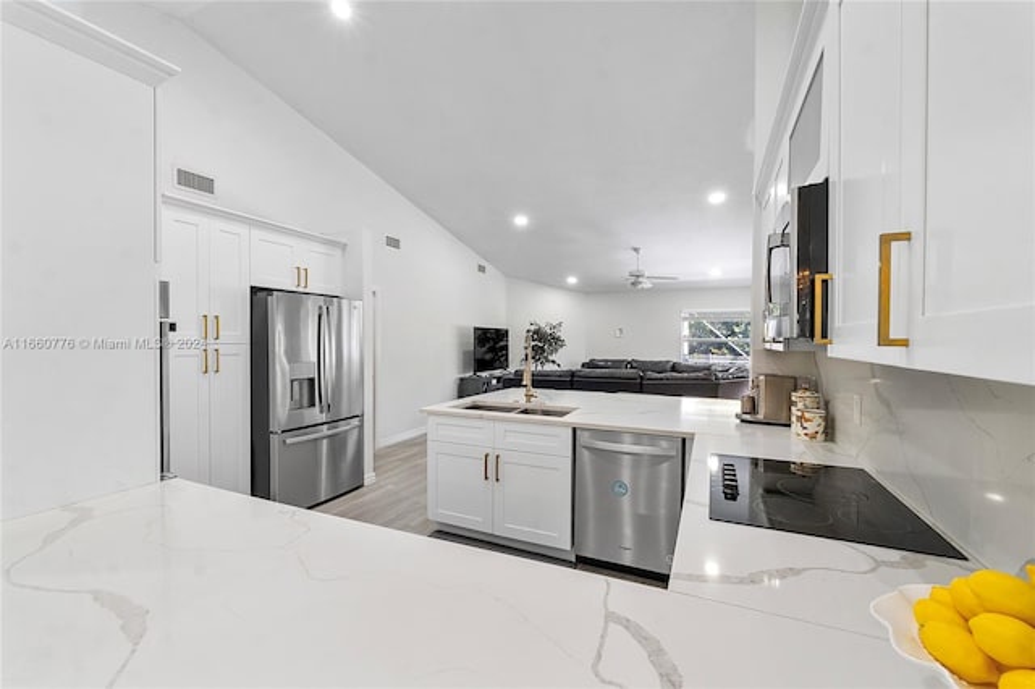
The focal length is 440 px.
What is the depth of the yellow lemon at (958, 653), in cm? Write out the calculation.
Endpoints: (929, 621), (993, 686)
True span ≈ 9.5 cm
Apparent span = sqrt((993 - 929)^2 + (686 - 621)^2) = 91 px
Distance from the camera = focal length * true span / apparent span = 440 * 9.5 / 91 = 45.9 cm
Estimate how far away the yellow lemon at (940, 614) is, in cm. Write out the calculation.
Endpoints: (913, 616), (965, 621)
True span ≈ 5.9 cm
Apparent span = sqrt((965 - 913)^2 + (621 - 616)^2) = 52 px
Distance from the camera = focal length * true span / apparent span = 440 * 5.9 / 52 = 49.9 cm
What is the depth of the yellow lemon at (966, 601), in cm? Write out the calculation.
Endpoints: (953, 579), (974, 616)
True span ≈ 4.7 cm
Apparent span = sqrt((974 - 953)^2 + (616 - 579)^2) = 43 px
Distance from the camera = focal length * true span / apparent span = 440 * 4.7 / 43 = 48.1 cm
